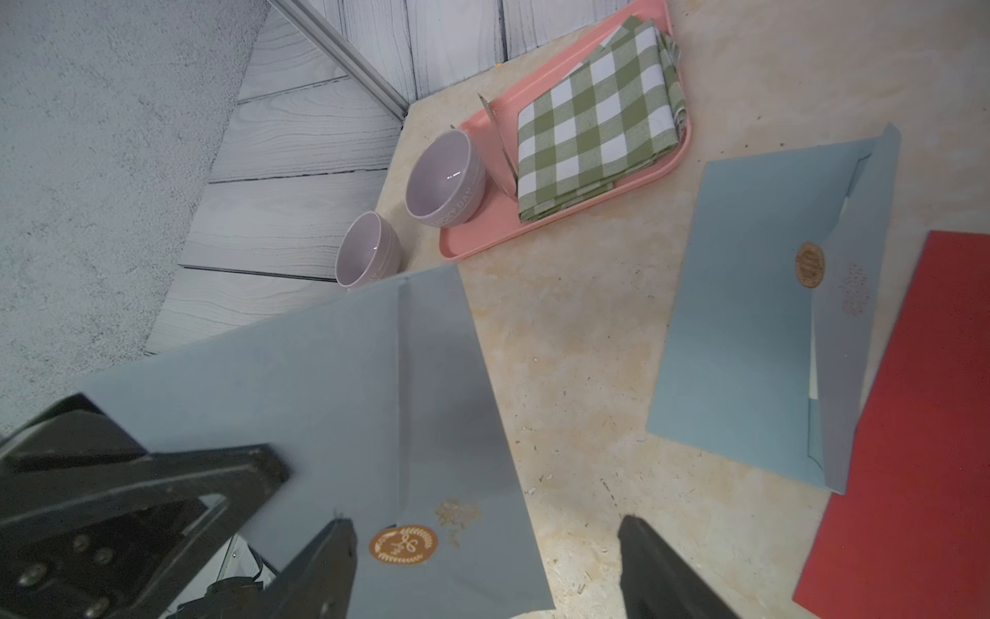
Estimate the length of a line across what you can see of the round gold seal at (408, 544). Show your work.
True size: about 2.8 cm
Edge pixels: (369, 544), (437, 544)
Size in the image = 437 - 369 = 68 px
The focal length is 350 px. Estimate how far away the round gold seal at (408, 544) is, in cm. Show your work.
Depth = focal length * true size / size in the image = 350 * 2.8 / 68 = 14.4 cm
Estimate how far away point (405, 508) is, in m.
0.129
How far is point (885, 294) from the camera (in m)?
0.211
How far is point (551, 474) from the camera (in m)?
0.307
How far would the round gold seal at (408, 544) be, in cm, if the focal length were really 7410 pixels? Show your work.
Depth = focal length * true size / size in the image = 7410 * 2.8 / 68 = 305.1 cm
